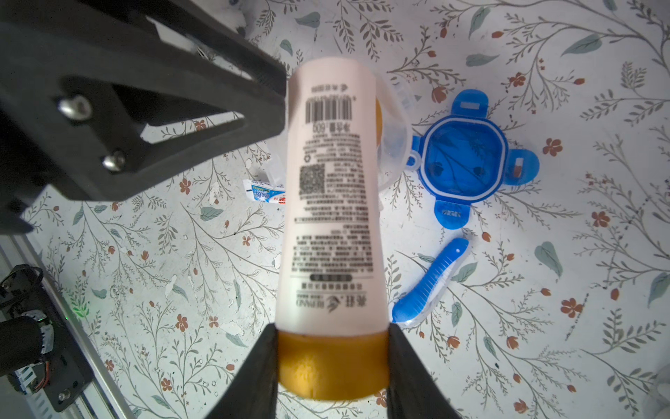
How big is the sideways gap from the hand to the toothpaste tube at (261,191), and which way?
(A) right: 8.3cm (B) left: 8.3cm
B
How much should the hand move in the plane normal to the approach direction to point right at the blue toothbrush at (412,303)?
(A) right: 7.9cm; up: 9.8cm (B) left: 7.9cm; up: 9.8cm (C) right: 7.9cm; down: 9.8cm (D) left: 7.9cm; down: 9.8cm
C
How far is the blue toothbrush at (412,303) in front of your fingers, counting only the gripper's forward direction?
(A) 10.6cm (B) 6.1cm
A
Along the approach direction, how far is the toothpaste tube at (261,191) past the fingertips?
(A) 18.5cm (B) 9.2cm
A
